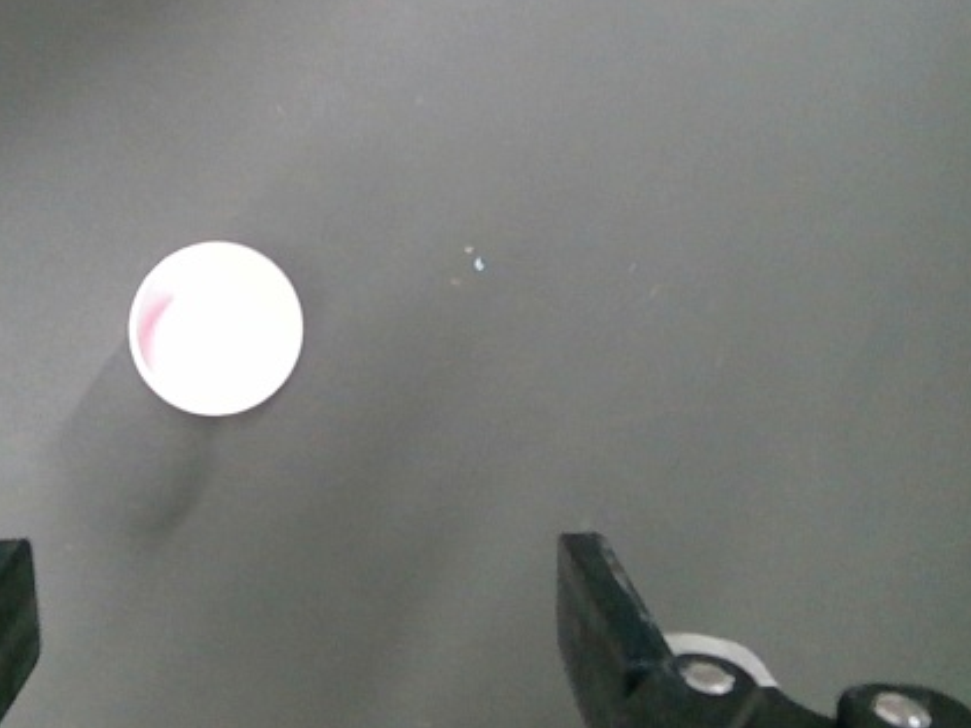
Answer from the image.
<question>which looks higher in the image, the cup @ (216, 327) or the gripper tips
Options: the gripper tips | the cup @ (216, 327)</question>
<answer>the cup @ (216, 327)</answer>
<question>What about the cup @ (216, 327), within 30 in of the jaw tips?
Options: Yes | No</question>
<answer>Yes</answer>
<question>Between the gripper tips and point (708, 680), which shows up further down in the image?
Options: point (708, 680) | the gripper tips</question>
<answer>point (708, 680)</answer>
